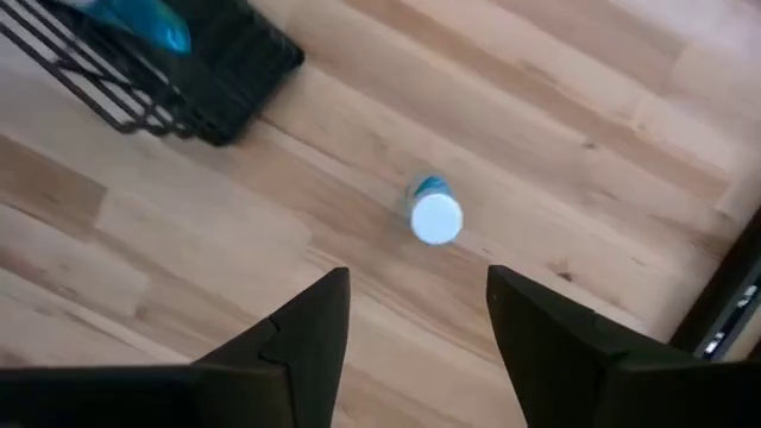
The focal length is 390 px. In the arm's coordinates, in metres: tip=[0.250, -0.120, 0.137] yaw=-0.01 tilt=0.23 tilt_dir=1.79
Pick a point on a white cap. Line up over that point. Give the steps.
White cap: pixel (434, 219)
Going straight down, the gripper lands at: (420, 237)
Error right in the image ≈ 0.006 m
Error up in the image ≈ 0.008 m
Image right, in the arm's axes = (cos(yaw), sin(yaw)) = (cos(-0.01), sin(-0.01)) = (1.000, -0.010)
Image up, in the arm's axes = (-sin(yaw), cos(yaw)) = (0.010, 1.000)
Move = error right × image right + error up × image up = 0.006 × (1.000, -0.010) + 0.008 × (0.010, 1.000) = (0.006, 0.008) m
Target = tip + move = (0.250, -0.120) + (0.006, 0.008) = (0.256, -0.112) m
Distance to move = √(0.006² + 0.008²) = 0.010 m
Lined up already (within 0.02 m)? 0.010 < 0.02, so yes
